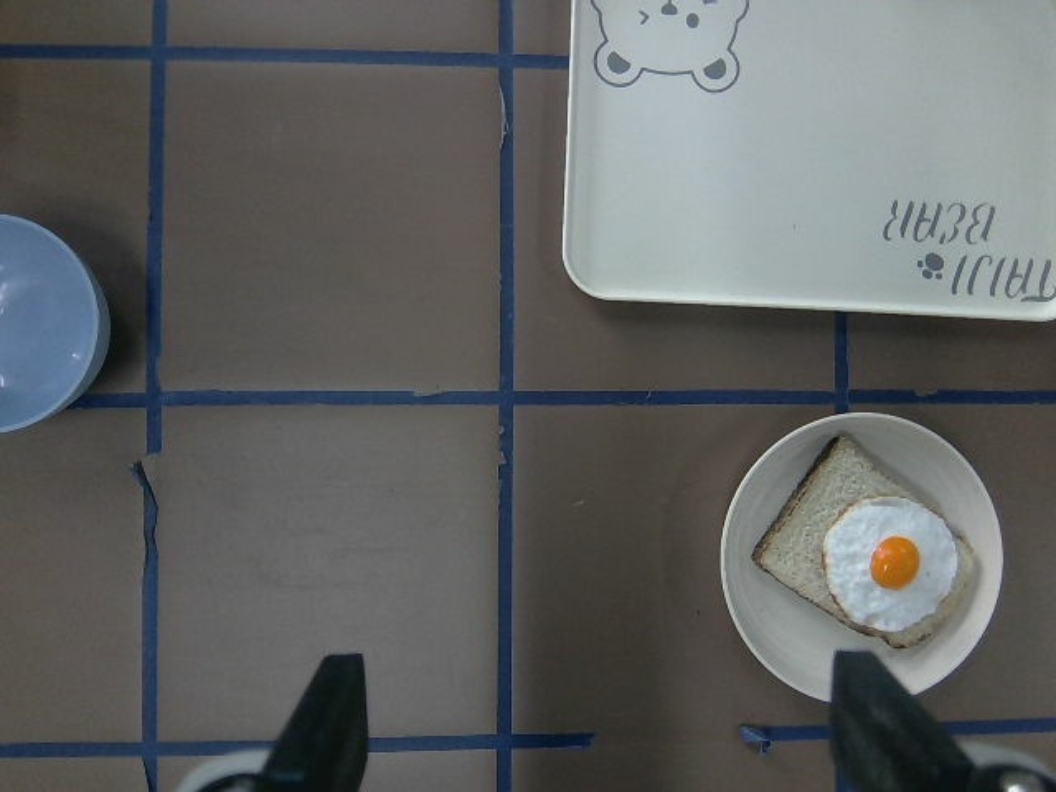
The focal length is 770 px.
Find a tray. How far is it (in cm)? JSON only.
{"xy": [842, 155], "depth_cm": 54.9}
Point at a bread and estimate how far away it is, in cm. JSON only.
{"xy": [842, 477], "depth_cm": 52.5}
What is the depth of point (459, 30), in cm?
53.9
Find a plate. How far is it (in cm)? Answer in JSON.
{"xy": [794, 639], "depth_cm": 53.1}
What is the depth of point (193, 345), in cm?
52.3
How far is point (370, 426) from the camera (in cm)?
52.8
